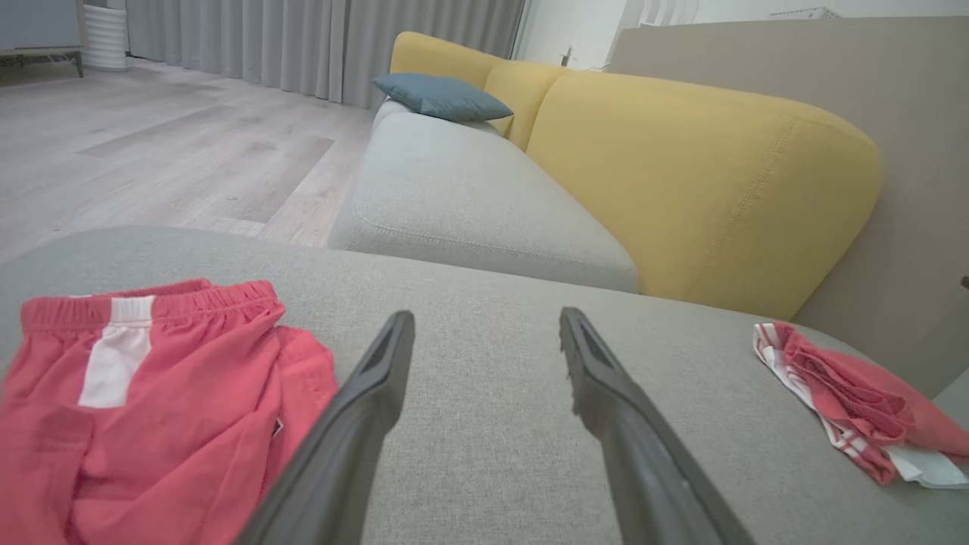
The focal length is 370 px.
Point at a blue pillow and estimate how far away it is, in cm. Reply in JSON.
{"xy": [439, 97], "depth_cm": 150.8}
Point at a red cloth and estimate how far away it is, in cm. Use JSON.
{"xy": [866, 400], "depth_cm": 30.6}
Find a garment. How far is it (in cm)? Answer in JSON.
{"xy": [166, 398], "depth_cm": 14.2}
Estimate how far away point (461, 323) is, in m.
0.318
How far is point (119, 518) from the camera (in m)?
0.113
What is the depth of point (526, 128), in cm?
161.6
